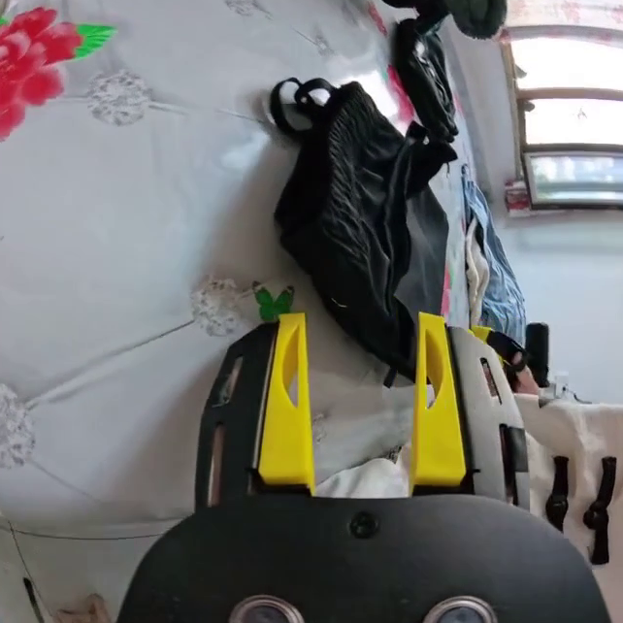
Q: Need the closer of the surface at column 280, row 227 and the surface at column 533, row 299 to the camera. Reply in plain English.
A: The surface at column 280, row 227 is in front.
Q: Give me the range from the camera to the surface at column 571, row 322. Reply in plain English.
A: About 1334 mm.
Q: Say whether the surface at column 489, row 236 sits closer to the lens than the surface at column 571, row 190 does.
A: yep
